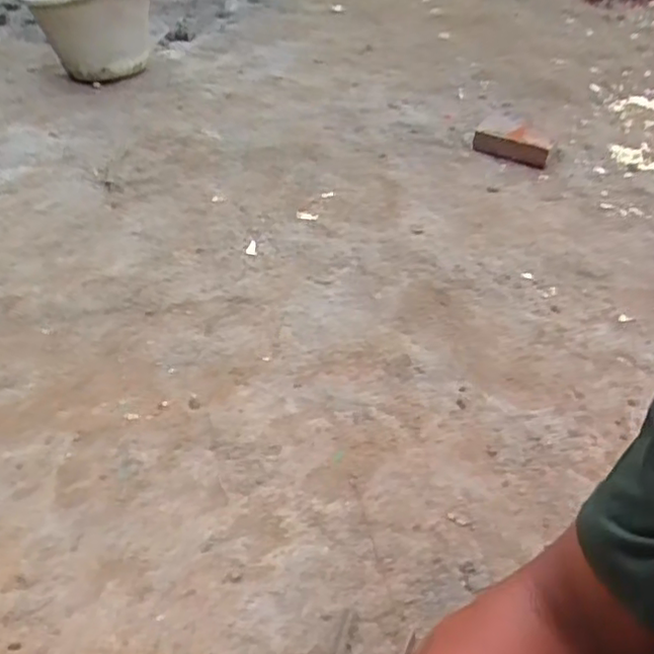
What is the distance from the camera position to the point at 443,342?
3.041 feet

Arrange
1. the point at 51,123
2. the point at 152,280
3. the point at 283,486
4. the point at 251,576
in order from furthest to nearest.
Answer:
the point at 51,123
the point at 152,280
the point at 283,486
the point at 251,576

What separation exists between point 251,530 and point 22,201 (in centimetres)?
75.0

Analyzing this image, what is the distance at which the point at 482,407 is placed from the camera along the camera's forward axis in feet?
2.756

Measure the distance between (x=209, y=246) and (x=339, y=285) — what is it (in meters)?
0.225

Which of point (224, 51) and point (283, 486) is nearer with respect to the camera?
point (283, 486)

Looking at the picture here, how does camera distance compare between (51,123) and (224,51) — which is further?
(224,51)

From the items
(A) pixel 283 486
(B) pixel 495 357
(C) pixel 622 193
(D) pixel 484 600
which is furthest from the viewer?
(C) pixel 622 193

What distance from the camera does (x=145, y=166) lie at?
120.0 cm

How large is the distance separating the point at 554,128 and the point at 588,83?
32.6 cm

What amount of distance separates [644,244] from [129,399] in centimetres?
83.9

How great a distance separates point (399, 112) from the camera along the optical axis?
4.598 feet

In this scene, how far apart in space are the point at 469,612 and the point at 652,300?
0.745m

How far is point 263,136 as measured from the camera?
1312mm

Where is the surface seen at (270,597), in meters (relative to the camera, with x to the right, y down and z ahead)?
(-0.056, 0.270, 0.660)

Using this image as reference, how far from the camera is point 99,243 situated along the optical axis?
1.067 meters

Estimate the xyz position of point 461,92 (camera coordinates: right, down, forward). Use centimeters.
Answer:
(29.1, -50.8, 143.7)

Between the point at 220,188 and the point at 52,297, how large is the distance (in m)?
0.358

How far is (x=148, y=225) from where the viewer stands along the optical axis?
1101mm

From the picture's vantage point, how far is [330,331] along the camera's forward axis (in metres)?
0.931

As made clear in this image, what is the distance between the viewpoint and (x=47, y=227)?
1.083m

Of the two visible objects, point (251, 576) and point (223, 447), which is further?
point (223, 447)

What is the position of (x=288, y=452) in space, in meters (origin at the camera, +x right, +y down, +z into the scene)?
(-0.047, 0.150, 0.793)
